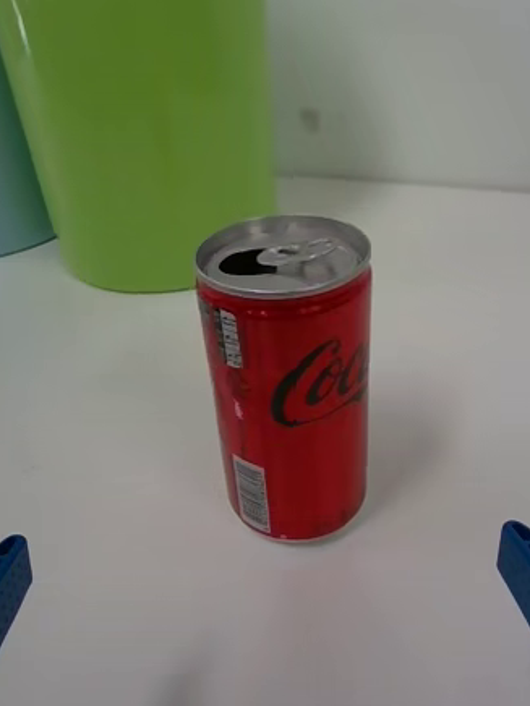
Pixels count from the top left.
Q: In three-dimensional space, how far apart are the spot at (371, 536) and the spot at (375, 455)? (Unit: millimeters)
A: around 42 mm
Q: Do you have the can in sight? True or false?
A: true
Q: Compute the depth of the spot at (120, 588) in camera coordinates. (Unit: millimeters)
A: around 213 mm
